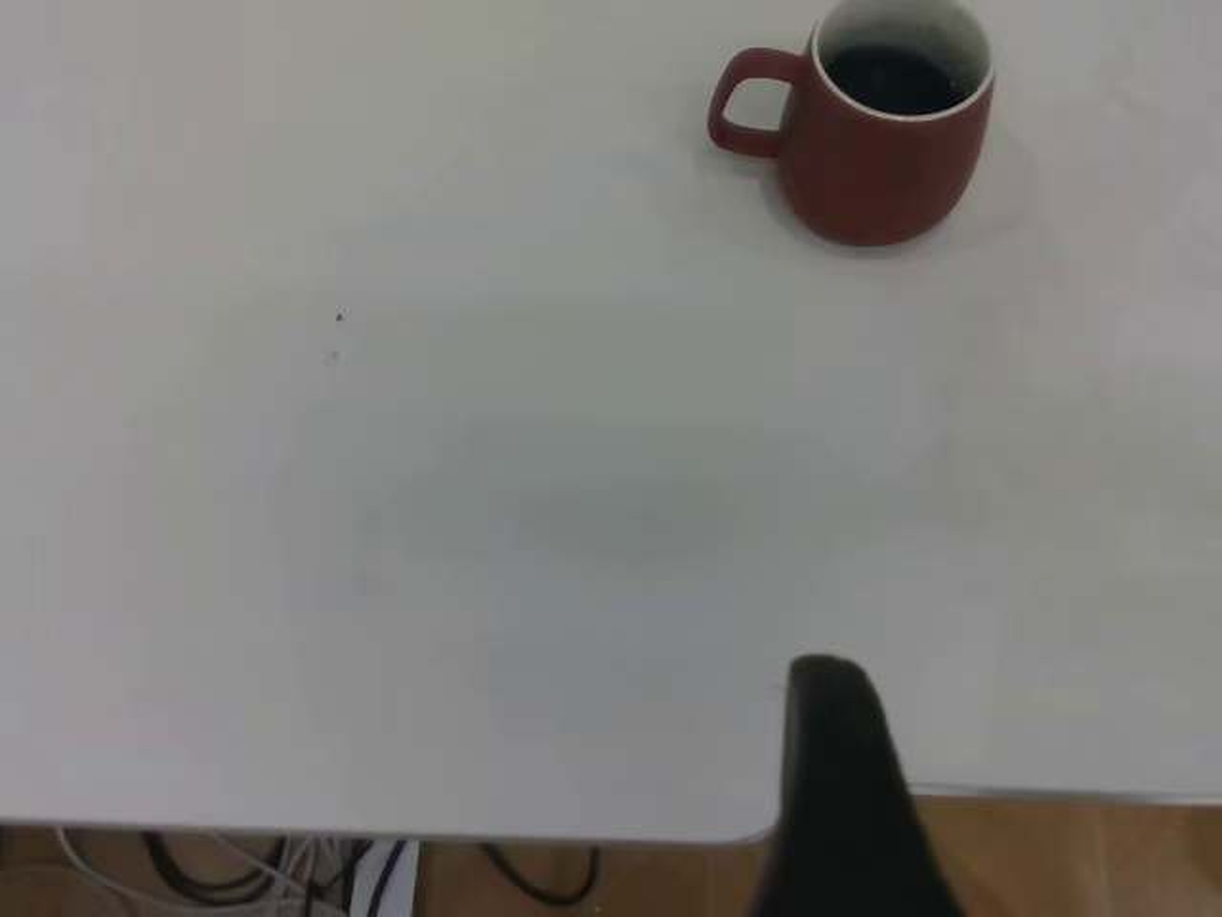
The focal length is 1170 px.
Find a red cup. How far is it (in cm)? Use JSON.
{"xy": [881, 127], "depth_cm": 49.4}
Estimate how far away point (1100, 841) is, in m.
1.27
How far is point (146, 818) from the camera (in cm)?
46.0
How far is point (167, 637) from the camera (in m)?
0.49
